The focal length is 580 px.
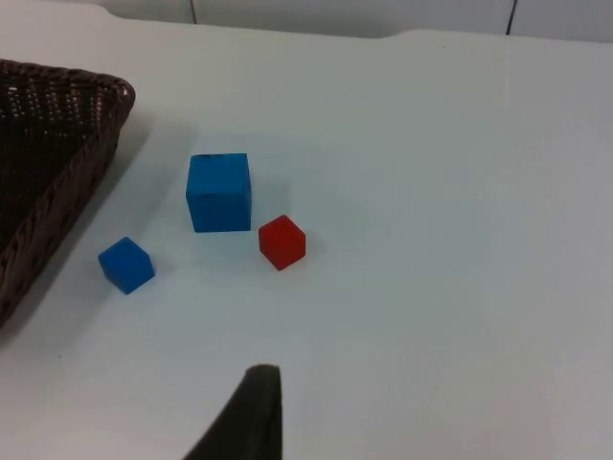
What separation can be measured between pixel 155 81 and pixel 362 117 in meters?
0.244

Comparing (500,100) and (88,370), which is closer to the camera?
(88,370)

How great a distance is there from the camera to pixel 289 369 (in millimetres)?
429

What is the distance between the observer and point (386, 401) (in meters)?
0.410

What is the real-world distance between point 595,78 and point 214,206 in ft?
1.474

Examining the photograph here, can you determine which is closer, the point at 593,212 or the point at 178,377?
the point at 178,377

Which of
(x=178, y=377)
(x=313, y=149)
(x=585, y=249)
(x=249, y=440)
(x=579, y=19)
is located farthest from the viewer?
(x=579, y=19)

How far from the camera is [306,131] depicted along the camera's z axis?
60.7 centimetres

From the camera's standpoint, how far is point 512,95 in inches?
24.91

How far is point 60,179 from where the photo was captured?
0.465m

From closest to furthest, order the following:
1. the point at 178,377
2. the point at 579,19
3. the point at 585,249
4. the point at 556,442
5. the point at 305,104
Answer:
the point at 556,442 → the point at 178,377 → the point at 585,249 → the point at 305,104 → the point at 579,19

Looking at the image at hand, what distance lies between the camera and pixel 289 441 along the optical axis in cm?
39.4

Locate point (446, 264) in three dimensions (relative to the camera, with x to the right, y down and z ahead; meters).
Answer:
(0.118, 0.016, 0.486)

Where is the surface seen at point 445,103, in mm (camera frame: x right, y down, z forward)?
(151, -154, 629)

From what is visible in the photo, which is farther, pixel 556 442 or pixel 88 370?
pixel 88 370

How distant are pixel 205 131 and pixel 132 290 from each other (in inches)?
8.24

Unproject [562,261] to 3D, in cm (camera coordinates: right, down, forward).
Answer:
(21.2, 1.2, 48.4)

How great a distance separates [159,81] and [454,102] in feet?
1.089

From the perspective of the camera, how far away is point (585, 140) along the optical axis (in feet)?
1.902

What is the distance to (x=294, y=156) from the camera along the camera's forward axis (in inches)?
22.94

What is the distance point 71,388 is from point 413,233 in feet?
0.983

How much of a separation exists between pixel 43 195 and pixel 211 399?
20.1 cm

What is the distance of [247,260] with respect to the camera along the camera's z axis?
499 millimetres
